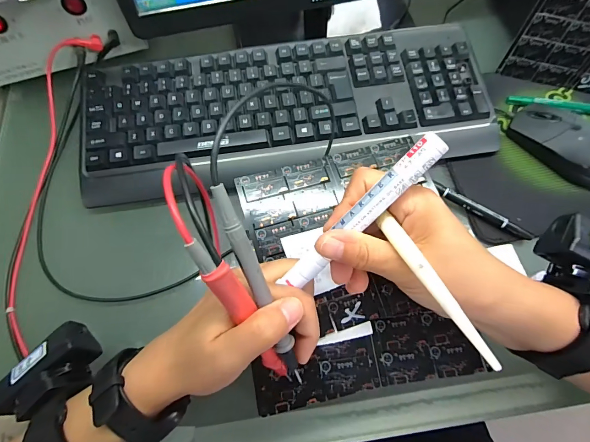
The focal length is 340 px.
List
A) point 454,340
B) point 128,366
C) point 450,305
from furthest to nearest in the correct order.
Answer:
point 454,340 > point 128,366 > point 450,305

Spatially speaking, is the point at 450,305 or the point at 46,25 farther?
the point at 46,25

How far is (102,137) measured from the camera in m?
0.344

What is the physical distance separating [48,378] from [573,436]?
0.937 metres

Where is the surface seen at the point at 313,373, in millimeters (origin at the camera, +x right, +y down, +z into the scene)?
(13, 113, 250)

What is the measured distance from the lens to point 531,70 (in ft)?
1.299

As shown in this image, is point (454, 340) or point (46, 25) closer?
point (454, 340)

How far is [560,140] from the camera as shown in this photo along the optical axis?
1.110ft

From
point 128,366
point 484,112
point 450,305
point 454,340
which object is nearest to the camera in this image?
point 450,305

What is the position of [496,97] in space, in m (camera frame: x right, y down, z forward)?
(0.238, -0.146, 0.399)

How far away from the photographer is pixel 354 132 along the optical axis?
1.151 feet

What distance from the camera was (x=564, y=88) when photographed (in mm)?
399

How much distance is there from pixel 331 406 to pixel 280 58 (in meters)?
0.349

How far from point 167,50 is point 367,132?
28.0cm

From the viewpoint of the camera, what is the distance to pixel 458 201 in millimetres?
339

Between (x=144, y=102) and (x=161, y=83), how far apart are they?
0.093 feet

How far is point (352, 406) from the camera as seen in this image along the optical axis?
0.286m

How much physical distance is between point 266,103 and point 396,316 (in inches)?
9.59

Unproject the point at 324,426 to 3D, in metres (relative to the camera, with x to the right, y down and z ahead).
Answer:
(0.024, 0.171, 0.281)

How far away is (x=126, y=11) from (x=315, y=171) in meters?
0.252

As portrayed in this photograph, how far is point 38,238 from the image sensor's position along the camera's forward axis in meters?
0.334

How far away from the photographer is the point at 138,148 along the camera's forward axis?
0.343 meters

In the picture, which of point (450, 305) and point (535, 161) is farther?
point (535, 161)
